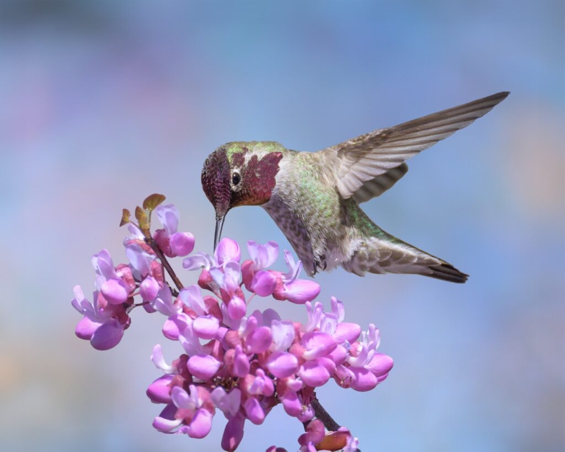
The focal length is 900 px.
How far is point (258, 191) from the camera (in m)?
0.26
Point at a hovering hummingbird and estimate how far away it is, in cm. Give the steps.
Location: (335, 193)
Opposite edges: (211, 200), (507, 94)
Apparent size = √((507 − 211)² + (200 − 94)²) = 314 px
Actual size ≈ 9.5 cm
Distance = focal length × actual size / apparent size = 900 × 9.5 / 314 = 27.2 cm
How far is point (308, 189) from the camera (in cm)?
27.0
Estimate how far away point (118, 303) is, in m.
0.19
